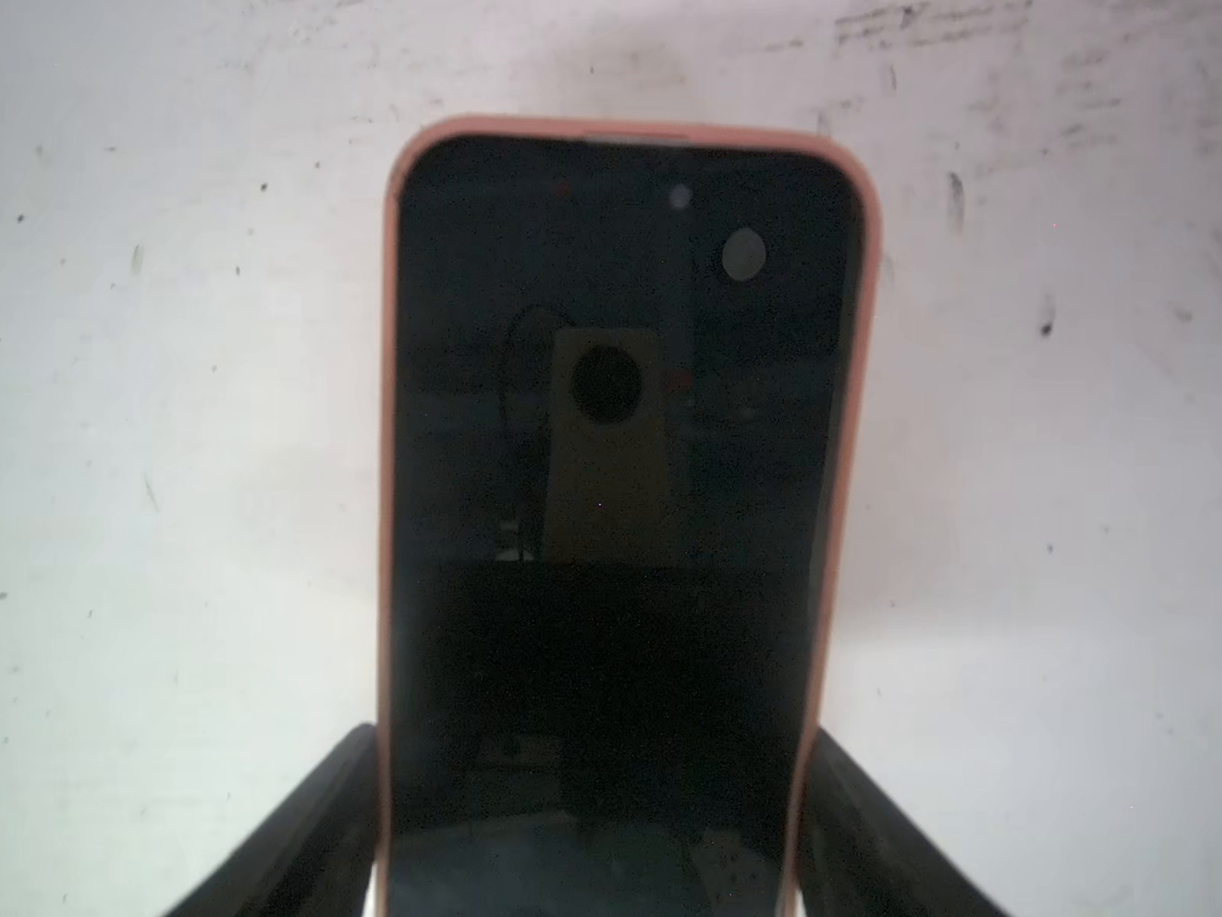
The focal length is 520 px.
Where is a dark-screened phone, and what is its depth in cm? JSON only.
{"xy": [622, 478], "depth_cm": 8.1}
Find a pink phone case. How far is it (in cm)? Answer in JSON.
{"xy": [388, 400], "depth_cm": 8.1}
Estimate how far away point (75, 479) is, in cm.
14.7
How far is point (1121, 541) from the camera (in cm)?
12.4
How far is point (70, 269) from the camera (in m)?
0.15
